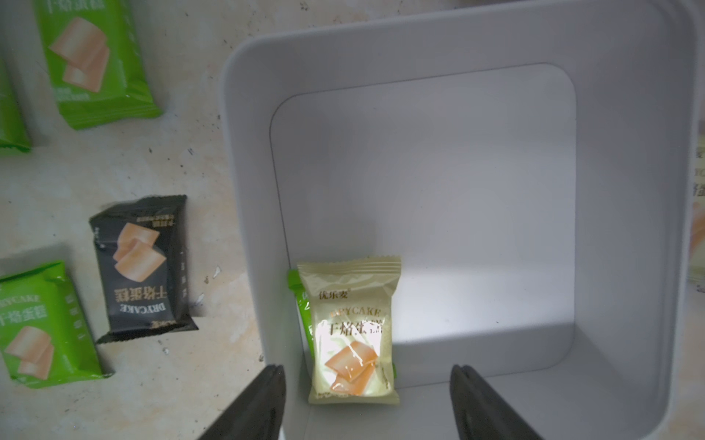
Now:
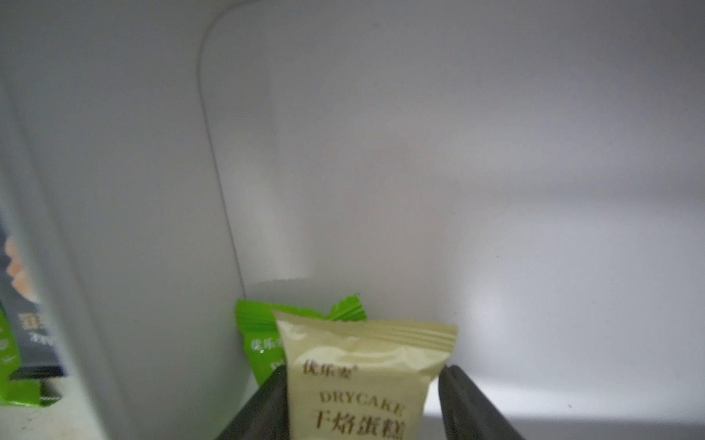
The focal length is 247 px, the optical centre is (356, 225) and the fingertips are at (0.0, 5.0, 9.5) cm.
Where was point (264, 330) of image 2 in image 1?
[301, 287]
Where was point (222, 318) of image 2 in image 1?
[281, 286]
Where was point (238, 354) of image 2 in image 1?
[293, 307]
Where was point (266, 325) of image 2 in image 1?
[301, 284]
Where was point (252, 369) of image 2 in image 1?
[300, 315]
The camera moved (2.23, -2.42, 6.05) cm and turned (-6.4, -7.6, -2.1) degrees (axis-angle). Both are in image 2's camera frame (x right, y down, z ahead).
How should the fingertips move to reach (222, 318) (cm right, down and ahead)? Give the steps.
Match in image 1: (281, 286)
Lens distortion: small
Corrected for the turn = (281, 286) rotated by (6.4, 7.6, 2.1) degrees = (315, 254)
Parallax in x = 315 - 222 = 93 px
Pixels from centre = 315 - 356 = -41 px
Depth = (focal length * move right - pixels from centre * move ahead) / parallax = (247 * 2.23 - (-41) * 6.05) / 93 = (550.81 - (-248.05)) / 93 = 798.86 / 93 = 8.6 cm
Right of the camera: about -4.7 cm
Down from the camera: about 3.0 cm
Offset = (right, down, depth) - fingertips = (-4.7, 3.0, 8.6) - (0.0, 5.0, 9.5) = (-4.7, -2.0, -0.9) cm
Between the fingers? no
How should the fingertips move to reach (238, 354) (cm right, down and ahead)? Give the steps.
Match in image 1: (293, 307)
Lens distortion: small
Corrected for the turn = (293, 307) rotated by (6.4, 7.6, 2.1) degrees = (326, 274)
Parallax in x = 326 - 238 = 88 px
Pixels from centre = 326 - 356 = -30 px
Depth = (focal length * move right - pixels from centre * move ahead) / parallax = (247 * 2.23 - (-30) * 6.05) / 88 = (550.81 - (-181.5)) / 88 = 732.31 / 88 = 8.3 cm
Right of the camera: about -4.0 cm
Down from the camera: about 4.1 cm
Offset = (right, down, depth) - fingertips = (-4.0, 4.1, 8.3) - (0.0, 5.0, 9.5) = (-4.0, -0.9, -1.2) cm
Between the fingers? maybe
